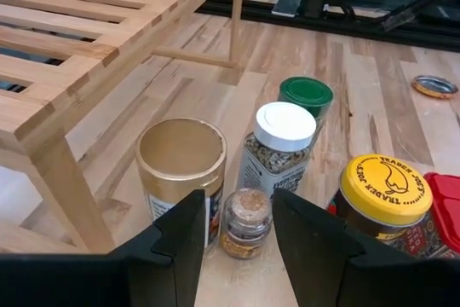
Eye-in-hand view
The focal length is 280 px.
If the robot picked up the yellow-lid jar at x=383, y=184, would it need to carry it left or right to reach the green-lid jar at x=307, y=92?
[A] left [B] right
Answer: [A]
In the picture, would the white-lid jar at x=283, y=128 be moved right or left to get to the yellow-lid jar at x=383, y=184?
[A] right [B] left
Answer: [A]
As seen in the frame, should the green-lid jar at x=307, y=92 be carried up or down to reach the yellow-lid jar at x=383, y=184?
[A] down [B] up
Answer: [A]
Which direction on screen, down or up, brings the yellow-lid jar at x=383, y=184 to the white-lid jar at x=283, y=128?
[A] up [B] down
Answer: [A]
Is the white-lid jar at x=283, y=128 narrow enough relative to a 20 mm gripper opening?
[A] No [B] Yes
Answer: [A]
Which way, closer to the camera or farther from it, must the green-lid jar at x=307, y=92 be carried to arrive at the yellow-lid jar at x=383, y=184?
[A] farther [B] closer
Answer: [B]
